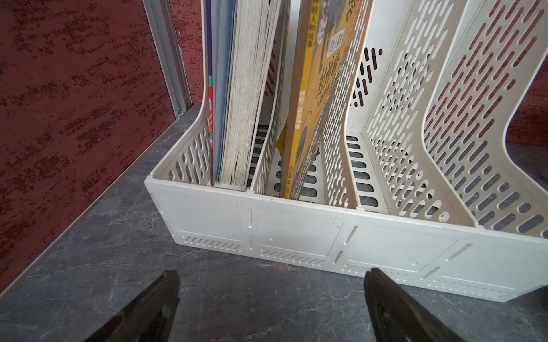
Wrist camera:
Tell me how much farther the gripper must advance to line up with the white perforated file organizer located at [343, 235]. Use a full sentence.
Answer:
The along-axis distance from the fingertips to the white perforated file organizer located at [343, 235] works out to 5.3 centimetres.
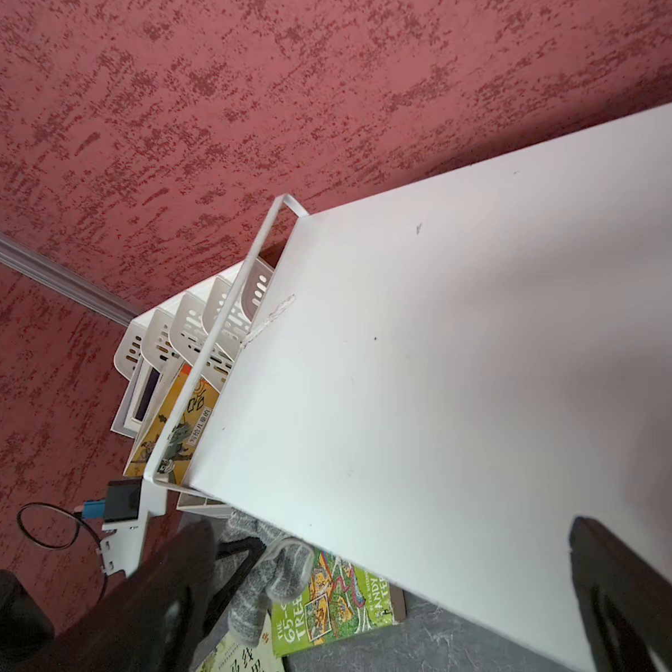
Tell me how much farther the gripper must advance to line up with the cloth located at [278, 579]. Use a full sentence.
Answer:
The along-axis distance from the fingertips to the cloth located at [278, 579] works out to 16.6 centimetres.
